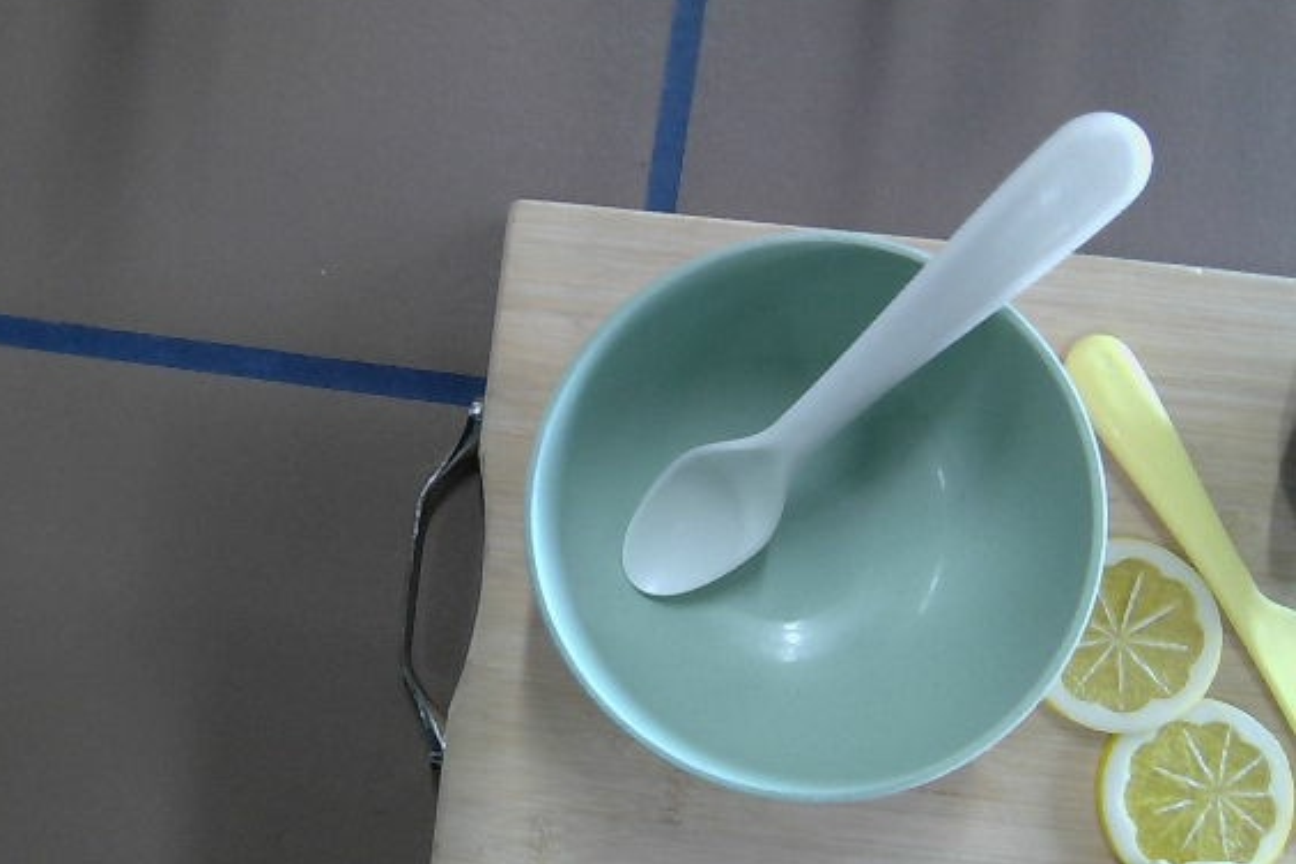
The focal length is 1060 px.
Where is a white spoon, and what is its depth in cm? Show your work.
Pixel: (872, 329)
Endpoints: (632, 584), (1130, 120)
Apparent size = √((1130 − 632)² + (584 − 120)²) = 681 px
Physical size ≈ 16.1 cm
Depth = focal length × physical size / apparent size = 1060 × 16.1 / 681 = 25.1 cm
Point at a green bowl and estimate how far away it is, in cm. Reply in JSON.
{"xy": [814, 607], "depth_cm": 30.3}
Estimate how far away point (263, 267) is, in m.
0.347
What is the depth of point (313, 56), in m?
0.347
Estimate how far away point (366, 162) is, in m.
0.346
